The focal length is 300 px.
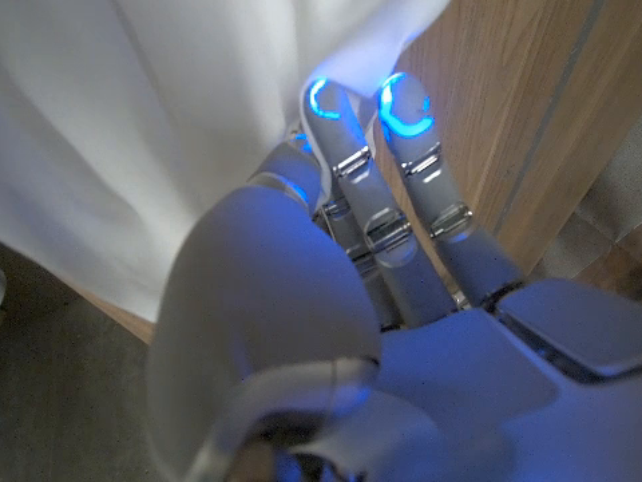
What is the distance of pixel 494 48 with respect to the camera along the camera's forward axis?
0.25 meters

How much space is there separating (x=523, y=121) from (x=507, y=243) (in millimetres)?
275

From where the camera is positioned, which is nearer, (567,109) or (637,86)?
(567,109)

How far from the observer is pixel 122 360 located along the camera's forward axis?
1004 millimetres

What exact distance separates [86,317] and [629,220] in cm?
161.3

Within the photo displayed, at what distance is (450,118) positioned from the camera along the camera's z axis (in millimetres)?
272

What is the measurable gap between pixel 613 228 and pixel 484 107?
19.92 inches

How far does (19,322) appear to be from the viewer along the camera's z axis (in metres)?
1.12

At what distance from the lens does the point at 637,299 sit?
0.59 meters

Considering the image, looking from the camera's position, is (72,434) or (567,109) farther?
(72,434)

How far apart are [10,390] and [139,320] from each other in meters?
1.24

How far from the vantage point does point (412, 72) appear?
0.728 feet

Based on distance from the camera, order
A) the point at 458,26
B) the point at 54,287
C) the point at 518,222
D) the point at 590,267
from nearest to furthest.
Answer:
the point at 458,26
the point at 518,222
the point at 590,267
the point at 54,287

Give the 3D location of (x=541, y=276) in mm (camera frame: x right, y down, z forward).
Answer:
(545, 83, 755)

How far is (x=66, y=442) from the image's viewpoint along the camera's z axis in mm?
849

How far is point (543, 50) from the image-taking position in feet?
0.92

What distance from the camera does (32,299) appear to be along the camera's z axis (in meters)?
1.09

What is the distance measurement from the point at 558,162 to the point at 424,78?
1.103 feet

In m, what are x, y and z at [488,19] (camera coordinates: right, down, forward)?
(0.121, -0.147, 0.228)

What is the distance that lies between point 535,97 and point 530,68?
4.2cm

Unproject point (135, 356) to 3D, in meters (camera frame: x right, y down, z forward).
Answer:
(-0.660, 0.379, 1.012)

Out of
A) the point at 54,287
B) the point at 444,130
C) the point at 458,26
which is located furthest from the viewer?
the point at 54,287

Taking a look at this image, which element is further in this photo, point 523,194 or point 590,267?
point 590,267
